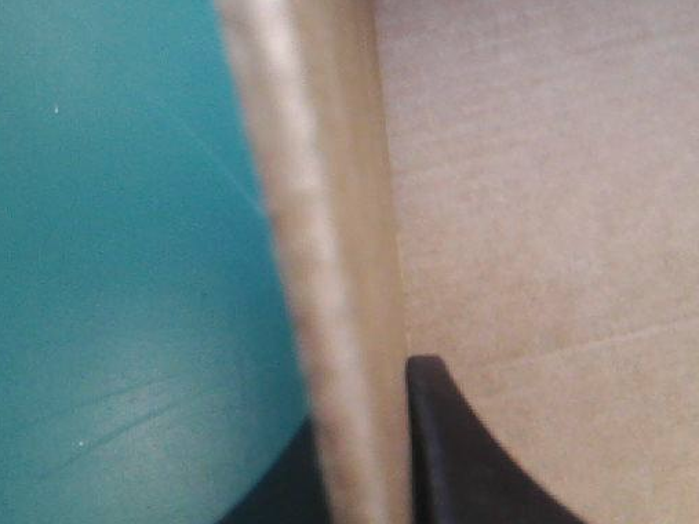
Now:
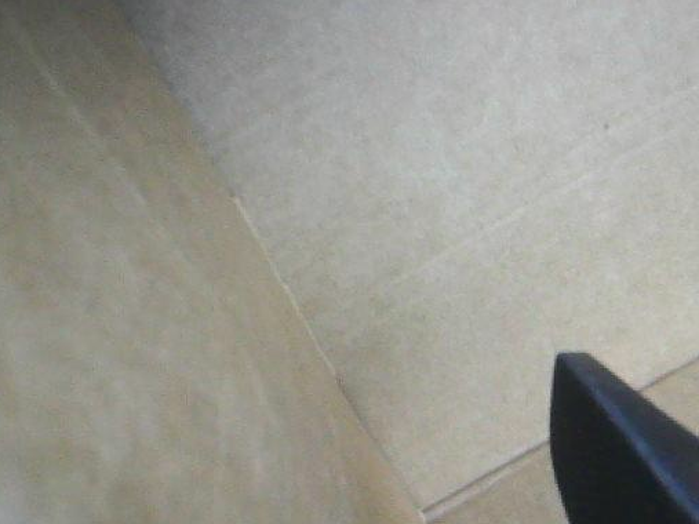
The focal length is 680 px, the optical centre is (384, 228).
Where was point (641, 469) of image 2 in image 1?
on the gripper
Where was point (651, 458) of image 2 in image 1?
on the gripper
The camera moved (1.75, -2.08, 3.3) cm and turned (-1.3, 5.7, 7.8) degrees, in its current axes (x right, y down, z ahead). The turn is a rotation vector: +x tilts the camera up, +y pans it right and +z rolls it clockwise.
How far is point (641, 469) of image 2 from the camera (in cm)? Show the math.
Match in image 1: it moves with the camera, so can't triangulate
Estimated depth ≈ 8.2 cm
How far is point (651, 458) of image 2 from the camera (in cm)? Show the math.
Match in image 1: it moves with the camera, so can't triangulate
Estimated depth ≈ 8.2 cm
